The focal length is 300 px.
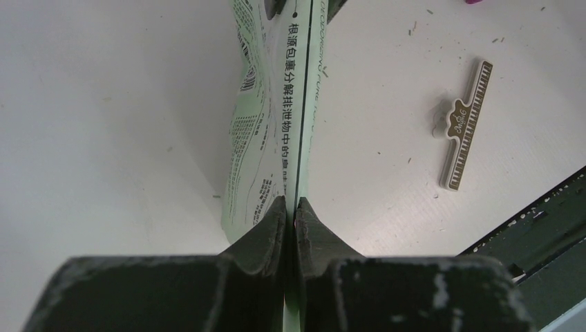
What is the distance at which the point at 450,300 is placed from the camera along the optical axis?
31mm

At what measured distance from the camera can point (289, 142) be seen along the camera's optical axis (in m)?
0.120

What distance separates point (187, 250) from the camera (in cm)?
33.1

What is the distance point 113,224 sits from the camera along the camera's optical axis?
32.8cm

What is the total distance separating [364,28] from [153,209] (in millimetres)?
310

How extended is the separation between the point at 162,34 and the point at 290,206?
30.0 centimetres

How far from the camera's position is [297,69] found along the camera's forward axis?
0.393 ft

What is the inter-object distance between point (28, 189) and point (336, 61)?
370 mm

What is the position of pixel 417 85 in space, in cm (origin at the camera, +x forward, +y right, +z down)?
(33.4, 13.9, -9.2)

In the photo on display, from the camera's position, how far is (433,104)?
33.5 centimetres

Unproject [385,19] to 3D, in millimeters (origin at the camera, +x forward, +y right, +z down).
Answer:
(331, 103, -166)

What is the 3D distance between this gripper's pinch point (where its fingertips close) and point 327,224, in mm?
195

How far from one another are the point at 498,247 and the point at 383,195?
14.8cm

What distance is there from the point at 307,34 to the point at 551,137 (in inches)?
14.38

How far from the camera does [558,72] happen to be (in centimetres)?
33.7

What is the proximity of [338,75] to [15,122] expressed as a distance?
35.9 centimetres

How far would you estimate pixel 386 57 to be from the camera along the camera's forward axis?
332 millimetres

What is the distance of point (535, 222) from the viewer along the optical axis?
13.32 inches

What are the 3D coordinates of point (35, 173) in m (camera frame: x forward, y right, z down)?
(0.325, -0.286, 0.007)

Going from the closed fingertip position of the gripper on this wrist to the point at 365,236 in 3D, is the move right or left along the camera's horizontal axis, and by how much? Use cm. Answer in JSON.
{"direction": "right", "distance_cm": 8.2}

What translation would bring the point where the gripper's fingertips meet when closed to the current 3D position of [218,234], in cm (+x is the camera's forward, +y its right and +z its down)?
(18.2, -8.4, 5.7)

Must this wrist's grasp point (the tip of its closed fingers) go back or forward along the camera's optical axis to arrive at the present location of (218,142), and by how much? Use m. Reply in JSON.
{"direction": "forward", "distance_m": 0.180}
